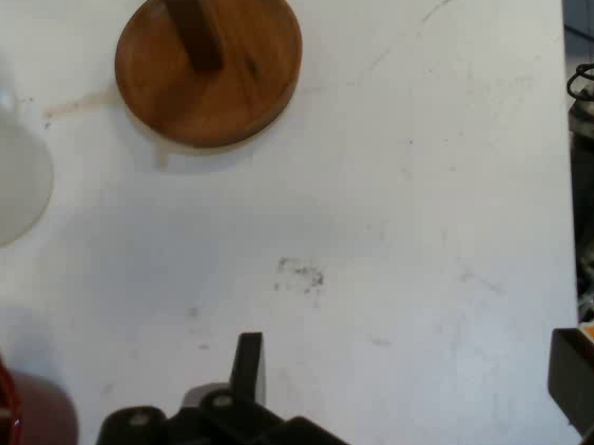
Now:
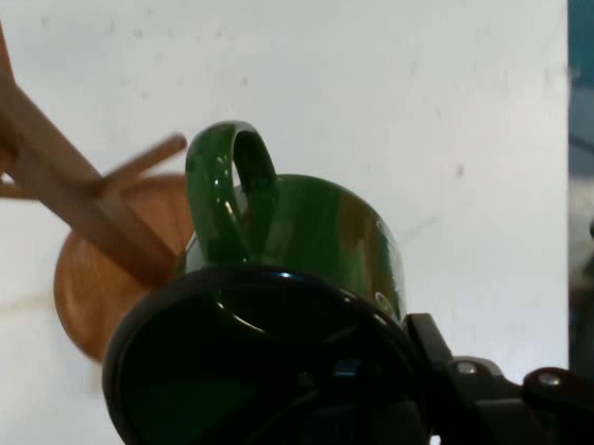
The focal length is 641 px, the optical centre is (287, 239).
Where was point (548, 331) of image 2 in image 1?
[549, 77]
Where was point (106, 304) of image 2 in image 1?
[164, 88]
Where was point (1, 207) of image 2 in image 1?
[51, 26]
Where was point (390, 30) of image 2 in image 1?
out of view
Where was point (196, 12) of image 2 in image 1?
out of view
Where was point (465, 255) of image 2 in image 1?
[476, 26]
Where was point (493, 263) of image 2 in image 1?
[500, 30]
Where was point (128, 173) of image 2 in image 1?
out of view
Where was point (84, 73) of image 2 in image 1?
out of view
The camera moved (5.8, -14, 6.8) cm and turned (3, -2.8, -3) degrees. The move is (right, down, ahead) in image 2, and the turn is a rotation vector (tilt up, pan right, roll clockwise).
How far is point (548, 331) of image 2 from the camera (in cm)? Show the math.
Match in image 1: (549, 77)
Lens distortion: small
With the camera's turn undone = (549, 77) rotated by (-3, 2.8, 3) degrees = (591, 124)
Parallax in y = 124 - 331 = -207 px
Pixels from centre = 124 - 239 = -115 px
Depth = (focal length * move down - pixels from centre * move ahead) / parallax = (641 * (-14) - (-115) * 6.8) / (-207) = (-8974 - (-782)) / (-207) = -8192 / (-207) = 39.6 cm
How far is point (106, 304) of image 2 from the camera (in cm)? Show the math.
Match in image 1: (164, 88)
Lens distortion: small
With the camera's turn undone = (164, 88) rotated by (-3, 2.8, 3) degrees = (204, 119)
Parallax in y = 119 - 304 = -185 px
Pixels from centre = 119 - 239 = -120 px
Depth = (focal length * move down - pixels from centre * move ahead) / parallax = (641 * (-14) - (-120) * 6.8) / (-185) = (-8974 - (-816)) / (-185) = -8158 / (-185) = 44.1 cm
